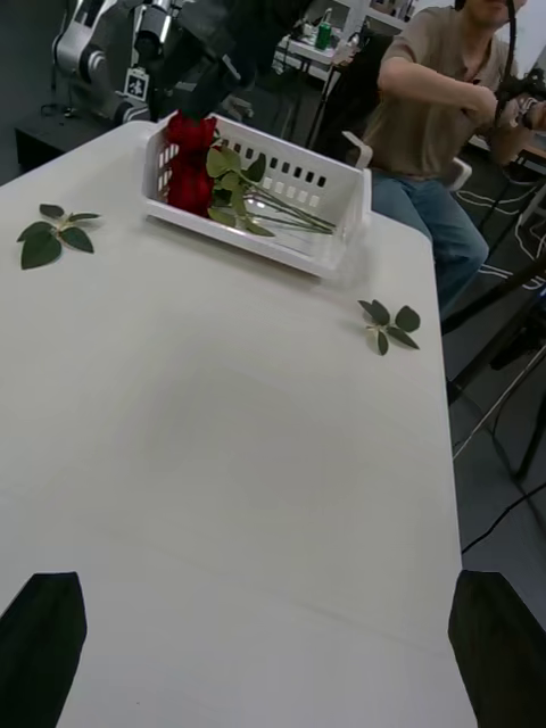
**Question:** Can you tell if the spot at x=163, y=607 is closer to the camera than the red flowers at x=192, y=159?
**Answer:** yes

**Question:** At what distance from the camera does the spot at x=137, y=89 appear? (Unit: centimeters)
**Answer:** Around 176.1cm.

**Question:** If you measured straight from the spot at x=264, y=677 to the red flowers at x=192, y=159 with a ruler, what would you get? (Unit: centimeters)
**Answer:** roughly 64.7cm

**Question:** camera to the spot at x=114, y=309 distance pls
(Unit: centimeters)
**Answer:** Somewhere near 55.9cm.

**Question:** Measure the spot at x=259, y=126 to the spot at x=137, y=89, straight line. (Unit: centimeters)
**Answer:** Close to 201.6cm.

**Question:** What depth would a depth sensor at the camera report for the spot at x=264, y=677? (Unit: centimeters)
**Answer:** That's 33.4cm.

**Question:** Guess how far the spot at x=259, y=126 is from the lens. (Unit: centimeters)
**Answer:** About 355.3cm.

